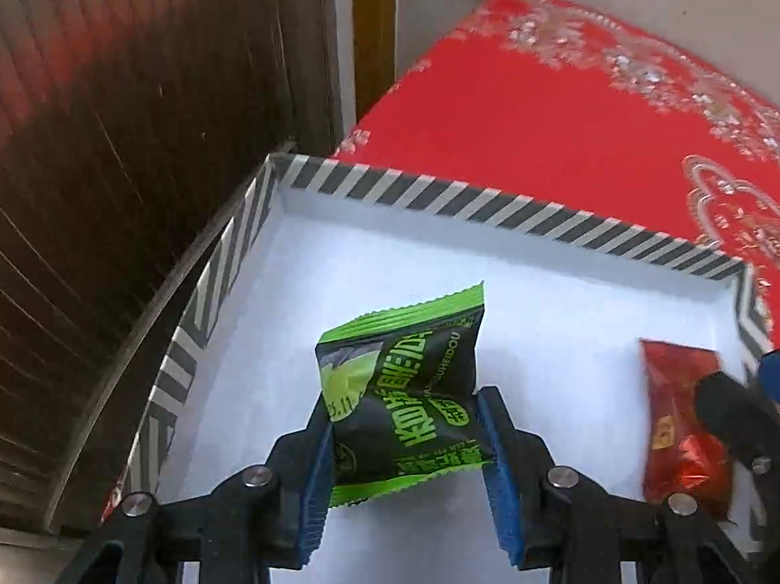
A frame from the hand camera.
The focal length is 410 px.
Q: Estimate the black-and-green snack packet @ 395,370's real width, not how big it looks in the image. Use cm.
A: ~4.1 cm
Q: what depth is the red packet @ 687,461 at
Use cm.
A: ~11.2 cm
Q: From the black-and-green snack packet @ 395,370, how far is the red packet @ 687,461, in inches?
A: ~4.3 in
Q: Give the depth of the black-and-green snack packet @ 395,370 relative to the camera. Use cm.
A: ~10.4 cm
